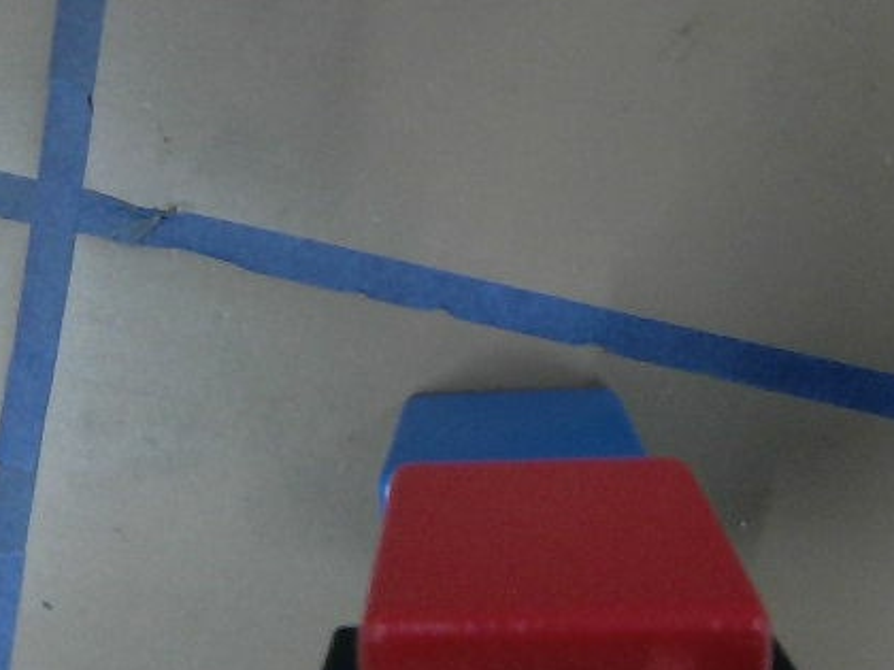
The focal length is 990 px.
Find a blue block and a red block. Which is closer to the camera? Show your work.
Blue block: pixel (535, 422), depth ≈ 20.3 cm
Red block: pixel (567, 645), depth ≈ 12.2 cm
Depths: 12.2 < 20.3
Answer: red block
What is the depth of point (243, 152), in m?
0.21
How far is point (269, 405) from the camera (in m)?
0.23
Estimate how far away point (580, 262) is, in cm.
21.7
